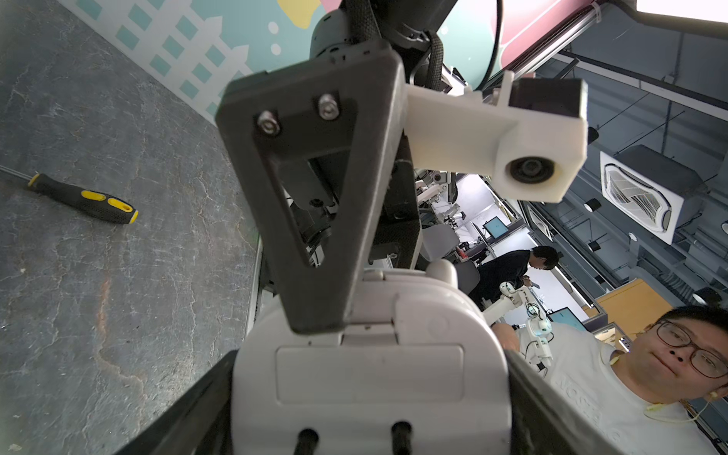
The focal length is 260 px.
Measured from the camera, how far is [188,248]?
0.371 meters

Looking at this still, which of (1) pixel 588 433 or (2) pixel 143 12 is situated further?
(2) pixel 143 12

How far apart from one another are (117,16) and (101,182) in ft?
1.237

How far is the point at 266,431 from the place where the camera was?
0.082 meters

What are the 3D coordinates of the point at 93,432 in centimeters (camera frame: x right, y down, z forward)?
(-22.1, 15.7, 21.8)

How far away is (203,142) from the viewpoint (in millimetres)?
514

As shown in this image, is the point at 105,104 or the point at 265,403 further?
the point at 105,104

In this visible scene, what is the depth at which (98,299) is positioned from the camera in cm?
26.3

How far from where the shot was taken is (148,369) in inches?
10.49

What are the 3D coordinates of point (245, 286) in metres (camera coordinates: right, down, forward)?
(-0.188, 0.087, 0.415)

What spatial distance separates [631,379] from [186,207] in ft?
3.798

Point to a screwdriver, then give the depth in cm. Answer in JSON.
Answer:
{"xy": [83, 202], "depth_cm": 28.1}

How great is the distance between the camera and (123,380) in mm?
248

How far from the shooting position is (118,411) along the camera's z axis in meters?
0.234

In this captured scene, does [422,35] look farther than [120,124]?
No

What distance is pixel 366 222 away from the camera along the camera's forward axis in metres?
0.074

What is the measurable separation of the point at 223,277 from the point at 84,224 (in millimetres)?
160

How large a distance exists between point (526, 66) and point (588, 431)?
0.835 metres
